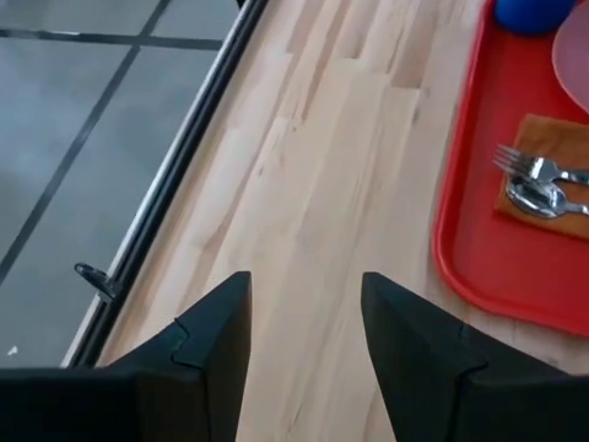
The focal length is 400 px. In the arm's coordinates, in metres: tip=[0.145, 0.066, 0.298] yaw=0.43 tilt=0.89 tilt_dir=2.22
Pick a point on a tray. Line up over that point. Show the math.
Tray: at (495, 265)
Spot straight below the gripper: (374, 402)
Error right in the picture ≈ 0.130 m
Error up in the picture ≈ 0.118 m
Picture right, in the arm's axes = (cos(yaw), sin(yaw)) = (cos(0.43), sin(0.43)) = (0.909, 0.417)
Picture up, in the arm's axes = (-sin(yaw), cos(yaw)) = (-0.417, 0.909)
Move = error right × picture right + error up × picture up = 0.130 × (0.909, 0.417) + 0.118 × (-0.417, 0.909) = (0.069, 0.161) m
New position = tip + move = (0.145, 0.066) + (0.069, 0.161) = (0.214, 0.227) m
Distance to move = √(0.069² + 0.161²) = 0.175 m
Lined up before the move (within 0.02 m)? 0.175 ≥ 0.02, so no
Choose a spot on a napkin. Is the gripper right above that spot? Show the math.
Napkin: at (585, 184)
Spot straight below the gripper: (374, 402)
Error right in the picture ≈ 0.228 m
Error up in the picture ≈ 0.188 m
Picture right, in the arm's axes = (cos(yaw), sin(yaw)) = (cos(0.43), sin(0.43)) = (0.909, 0.417)
Picture up, in the arm's axes = (-sin(yaw), cos(yaw)) = (-0.417, 0.909)
Move = error right × picture right + error up × picture up = 0.228 × (0.909, 0.417) + 0.188 × (-0.417, 0.909) = (0.129, 0.266) m
New position = tip + move = (0.145, 0.066) + (0.129, 0.266) = (0.274, 0.332) m
Distance to move = √(0.129² + 0.266²) = 0.296 m
Lined up (within 0.02 m)? 0.296 ≥ 0.02, so no
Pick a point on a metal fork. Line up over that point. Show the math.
Metal fork: at (530, 166)
Spot straight below the gripper: (374, 402)
Error right in the picture ≈ 0.185 m
Error up in the picture ≈ 0.216 m
Picture right, in the arm's axes = (cos(yaw), sin(yaw)) = (cos(0.43), sin(0.43)) = (0.909, 0.417)
Picture up, in the arm's axes = (-sin(yaw), cos(yaw)) = (-0.417, 0.909)
Move = error right × picture right + error up × picture up = 0.185 × (0.909, 0.417) + 0.216 × (-0.417, 0.909) = (0.078, 0.273) m
New position = tip + move = (0.145, 0.066) + (0.078, 0.273) = (0.223, 0.339) m
Distance to move = √(0.078² + 0.273²) = 0.284 m
Lined up before the move (within 0.02 m)? 0.284 ≥ 0.02, so no
